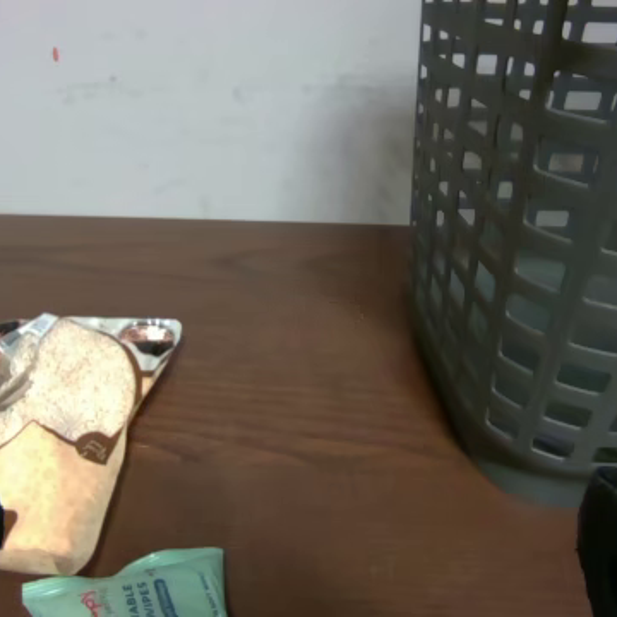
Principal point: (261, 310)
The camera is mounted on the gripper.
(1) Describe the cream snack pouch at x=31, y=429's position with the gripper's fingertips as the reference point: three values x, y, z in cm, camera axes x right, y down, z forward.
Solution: (-12.8, 3.3, 21.5)
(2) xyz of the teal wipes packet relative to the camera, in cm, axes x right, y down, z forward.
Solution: (-3.8, 11.2, 22.6)
